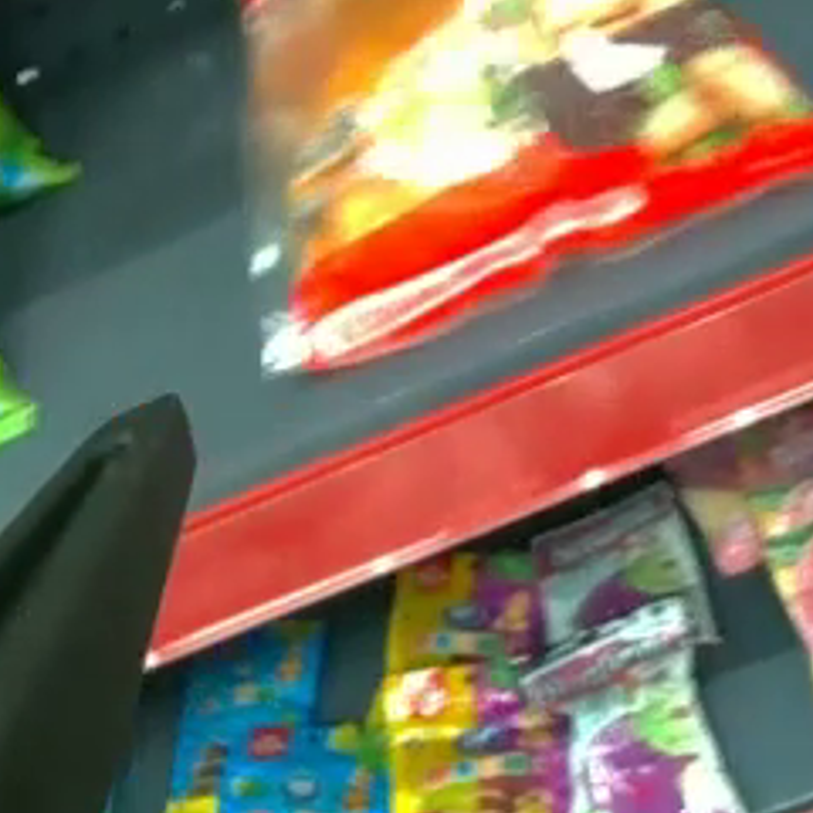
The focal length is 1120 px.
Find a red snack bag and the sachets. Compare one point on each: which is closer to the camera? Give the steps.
Red snack bag: at (516, 96), depth ~ 30.9 cm
Sachets: at (614, 746), depth ~ 66.2 cm
Depths: 30.9 < 66.2
Closer: red snack bag
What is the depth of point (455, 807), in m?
0.682
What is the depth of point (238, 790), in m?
0.732
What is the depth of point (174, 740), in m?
0.767
